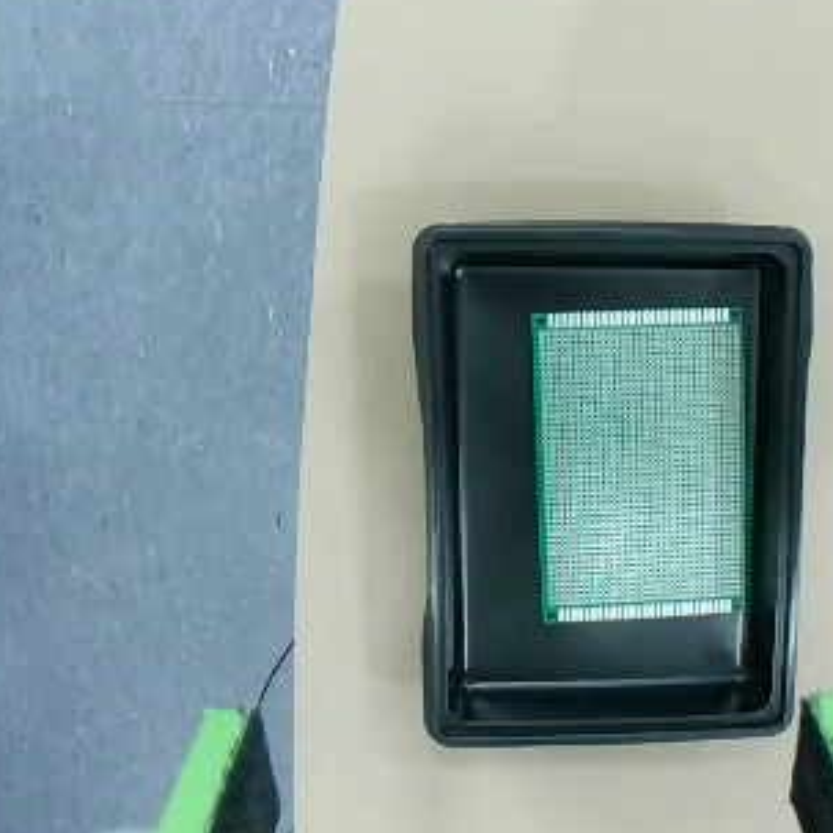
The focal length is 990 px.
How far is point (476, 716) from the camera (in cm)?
36.1
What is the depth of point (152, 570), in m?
1.259
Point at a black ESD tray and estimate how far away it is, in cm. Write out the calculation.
Position in the image: (512, 677)
Edge pixels: (611, 226), (611, 740)
Size in the image = 740 - 226 = 514 px
Physical size ≈ 18.7 cm
Depth = focal length × physical size / size in the image = 990 × 18.7 / 514 = 36.0 cm
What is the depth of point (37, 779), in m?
1.298
